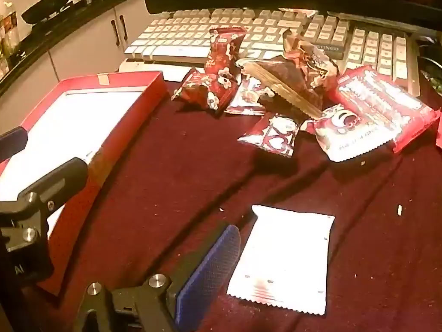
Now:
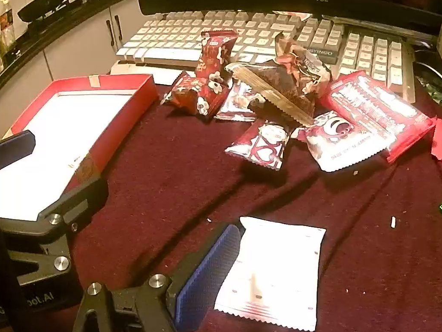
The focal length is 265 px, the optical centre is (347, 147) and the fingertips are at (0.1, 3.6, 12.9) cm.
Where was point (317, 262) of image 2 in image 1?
[326, 248]
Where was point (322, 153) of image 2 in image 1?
[330, 144]
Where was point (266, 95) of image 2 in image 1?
[276, 89]
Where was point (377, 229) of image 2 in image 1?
[384, 216]
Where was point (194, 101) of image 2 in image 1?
[205, 96]
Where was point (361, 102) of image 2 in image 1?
[367, 95]
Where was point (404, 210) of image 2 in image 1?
[410, 198]
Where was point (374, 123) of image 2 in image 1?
[381, 115]
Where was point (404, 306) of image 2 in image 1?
[410, 291]
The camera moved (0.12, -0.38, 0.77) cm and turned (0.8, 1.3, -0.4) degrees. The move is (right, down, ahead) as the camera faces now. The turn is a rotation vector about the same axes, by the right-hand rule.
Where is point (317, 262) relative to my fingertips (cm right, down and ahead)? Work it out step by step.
Same point in image 1: (326, 248)
Lens distortion: too large to triangulate
Estimated depth ≈ 15.1 cm
Right of the camera ≈ -1.8 cm
Down from the camera ≈ 7.1 cm
From the fingertips = (right, down, depth) − fingertips = (-1.8, 7.1, 15.1) − (0.1, 3.6, 12.9) = (-1.9, 3.5, 2.2) cm
Between the fingers? no
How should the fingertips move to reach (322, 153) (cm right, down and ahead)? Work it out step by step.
Same point in image 1: (330, 144)
Lens distortion: small
With the camera's turn undone = (330, 144) rotated by (-0.8, -1.3, 0.4) degrees = (324, 148)
Disparity in y = 148 − 153 = -5 px, too small to triangulate
Estimated depth ≈ 19.3 cm
Right of the camera = (x − centre x) × depth ÷ focal length = (322 − 347) × 19.3 ÷ 265 = -1.8 cm
Down from the camera = (y − centre y) × depth ÷ focal length = (153 − 147) × 19.3 ÷ 265 = 0.4 cm
From the fingertips = (right, down, depth) − fingertips = (-1.8, 0.4, 19.3) − (0.1, 3.6, 12.9) = (-1.9, -3.2, 6.4) cm
Between the fingers? no
